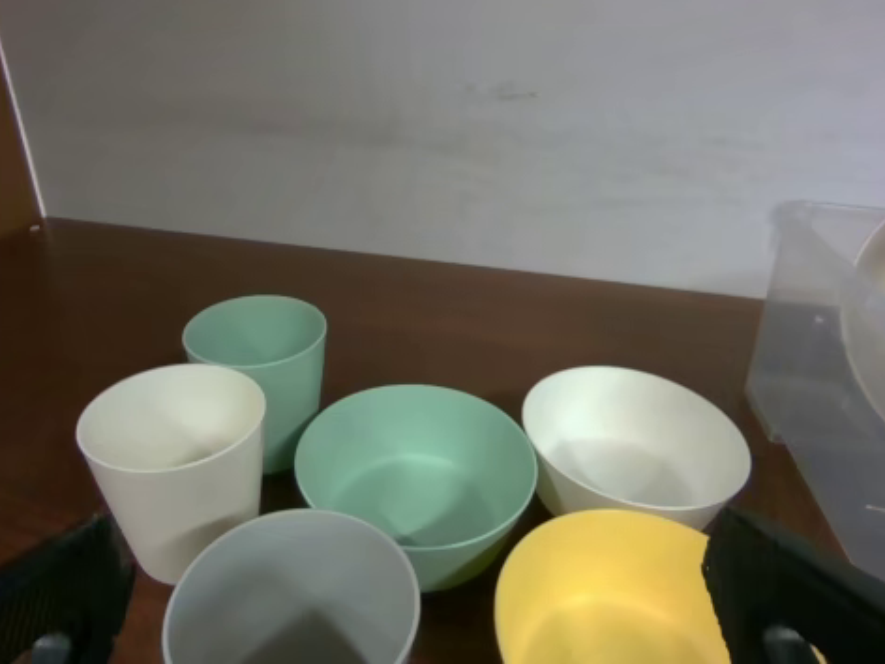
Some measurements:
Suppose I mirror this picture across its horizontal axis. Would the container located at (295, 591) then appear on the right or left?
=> left
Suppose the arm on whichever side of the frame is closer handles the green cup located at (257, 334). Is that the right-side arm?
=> no
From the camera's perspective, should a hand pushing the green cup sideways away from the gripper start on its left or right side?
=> right
